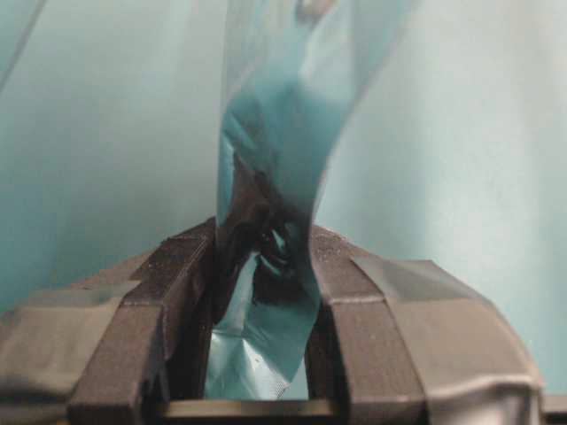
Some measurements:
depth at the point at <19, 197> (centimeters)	17
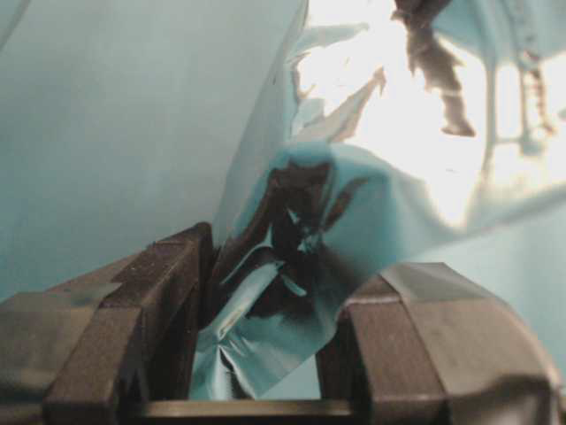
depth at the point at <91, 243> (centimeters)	17
